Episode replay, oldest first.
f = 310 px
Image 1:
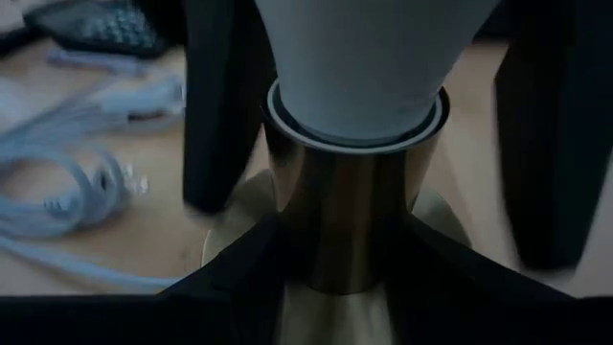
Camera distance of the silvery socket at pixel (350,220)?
about 73 mm
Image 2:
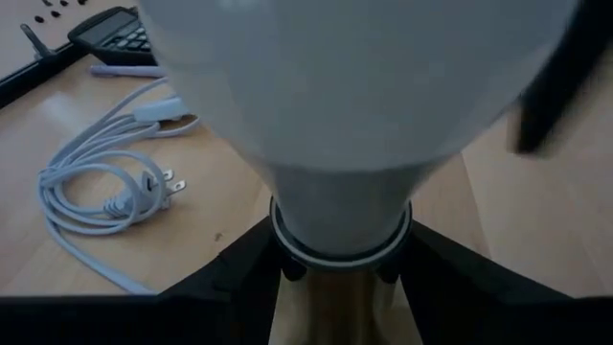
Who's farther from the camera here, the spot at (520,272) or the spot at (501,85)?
the spot at (520,272)
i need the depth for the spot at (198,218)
about 186 mm
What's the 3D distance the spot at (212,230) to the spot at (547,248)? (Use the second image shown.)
about 172 mm
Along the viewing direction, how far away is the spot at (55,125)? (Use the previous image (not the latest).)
about 224 mm
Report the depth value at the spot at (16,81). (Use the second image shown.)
about 353 mm
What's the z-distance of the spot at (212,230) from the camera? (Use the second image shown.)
about 178 mm
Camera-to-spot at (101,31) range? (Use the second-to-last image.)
about 337 mm
